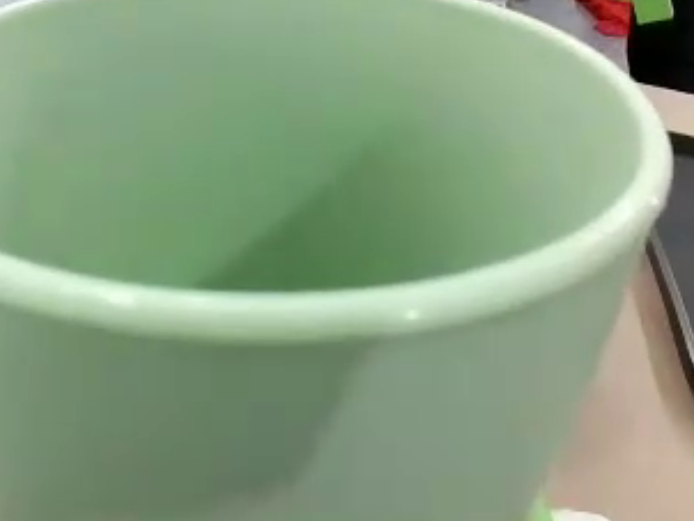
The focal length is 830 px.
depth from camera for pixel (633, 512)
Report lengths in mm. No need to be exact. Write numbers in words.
Three hundred twenty-one millimetres.

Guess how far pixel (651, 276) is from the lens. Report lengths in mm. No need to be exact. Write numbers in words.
Four hundred seventy-five millimetres.

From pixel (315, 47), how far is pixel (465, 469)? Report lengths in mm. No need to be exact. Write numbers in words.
Seventy millimetres.

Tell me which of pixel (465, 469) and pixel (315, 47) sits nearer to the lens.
Pixel (465, 469).

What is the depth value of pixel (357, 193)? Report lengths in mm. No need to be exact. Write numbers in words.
One hundred twenty-six millimetres.

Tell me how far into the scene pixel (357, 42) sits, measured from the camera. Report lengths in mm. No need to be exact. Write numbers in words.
One hundred sixteen millimetres.

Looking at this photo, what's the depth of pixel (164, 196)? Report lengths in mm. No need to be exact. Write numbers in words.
One hundred twenty-five millimetres.

